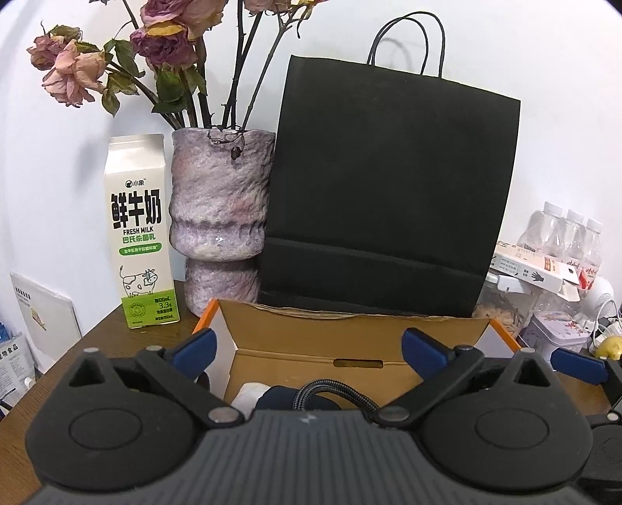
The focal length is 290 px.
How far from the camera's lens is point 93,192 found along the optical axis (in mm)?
443

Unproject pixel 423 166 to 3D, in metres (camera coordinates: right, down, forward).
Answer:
(0.113, -0.092, 0.262)

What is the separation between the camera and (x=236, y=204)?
0.296m

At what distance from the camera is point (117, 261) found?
0.916 ft

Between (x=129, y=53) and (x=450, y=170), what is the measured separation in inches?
15.56

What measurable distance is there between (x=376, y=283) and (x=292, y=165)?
0.153 metres

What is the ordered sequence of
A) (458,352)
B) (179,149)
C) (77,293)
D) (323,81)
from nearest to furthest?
(458,352)
(323,81)
(179,149)
(77,293)

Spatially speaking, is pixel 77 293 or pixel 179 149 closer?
pixel 179 149

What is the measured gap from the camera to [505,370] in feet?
0.235

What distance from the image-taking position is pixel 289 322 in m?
0.296

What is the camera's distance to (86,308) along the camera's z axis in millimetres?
560

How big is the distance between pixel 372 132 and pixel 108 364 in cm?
27.7

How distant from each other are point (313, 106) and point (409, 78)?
103 mm

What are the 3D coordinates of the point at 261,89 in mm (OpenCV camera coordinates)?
(-67, -237, 353)

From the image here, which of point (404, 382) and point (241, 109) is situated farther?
point (241, 109)

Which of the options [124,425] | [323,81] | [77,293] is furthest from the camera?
[77,293]

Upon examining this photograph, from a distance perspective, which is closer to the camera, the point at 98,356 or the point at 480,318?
the point at 98,356

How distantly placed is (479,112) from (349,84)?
135 mm

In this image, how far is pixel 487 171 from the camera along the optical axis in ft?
0.802

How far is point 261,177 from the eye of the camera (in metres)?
0.304

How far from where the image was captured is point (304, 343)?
1.004ft

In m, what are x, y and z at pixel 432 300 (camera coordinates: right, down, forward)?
(0.140, 0.047, 0.307)

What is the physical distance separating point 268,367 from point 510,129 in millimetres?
358
